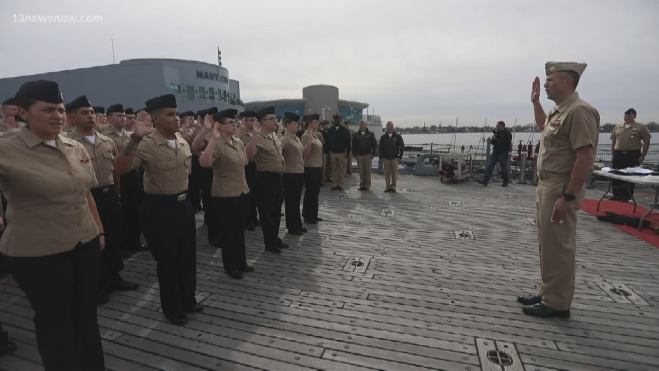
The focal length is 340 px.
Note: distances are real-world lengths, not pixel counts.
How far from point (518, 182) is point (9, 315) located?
1175cm

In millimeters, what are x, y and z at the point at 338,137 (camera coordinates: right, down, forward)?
(259, -1371, 9711)

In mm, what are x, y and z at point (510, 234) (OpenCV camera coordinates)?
(2889, 777, 5461)

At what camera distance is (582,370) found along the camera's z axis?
233 centimetres

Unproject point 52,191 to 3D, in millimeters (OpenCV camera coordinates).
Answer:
(-1555, 36, 1918)

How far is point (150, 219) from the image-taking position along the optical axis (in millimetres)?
2832

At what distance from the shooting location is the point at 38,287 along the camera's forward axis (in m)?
1.94

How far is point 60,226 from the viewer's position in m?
1.97

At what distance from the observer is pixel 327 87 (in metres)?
47.3

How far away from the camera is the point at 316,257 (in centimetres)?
454

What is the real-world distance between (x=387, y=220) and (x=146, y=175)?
4.45m

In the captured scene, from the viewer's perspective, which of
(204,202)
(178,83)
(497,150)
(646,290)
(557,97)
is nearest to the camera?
(557,97)

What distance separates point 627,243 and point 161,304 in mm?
6143

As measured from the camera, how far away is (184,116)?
583cm

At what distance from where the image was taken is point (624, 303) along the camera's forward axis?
3.24 metres

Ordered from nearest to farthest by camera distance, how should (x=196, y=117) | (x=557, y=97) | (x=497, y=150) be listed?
(x=557, y=97)
(x=196, y=117)
(x=497, y=150)

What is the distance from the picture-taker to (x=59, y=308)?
2.02 m

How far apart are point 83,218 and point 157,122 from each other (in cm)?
105

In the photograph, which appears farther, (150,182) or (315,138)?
(315,138)

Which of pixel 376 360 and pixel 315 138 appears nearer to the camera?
pixel 376 360

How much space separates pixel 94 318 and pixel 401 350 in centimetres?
211

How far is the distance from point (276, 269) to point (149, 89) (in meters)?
31.8
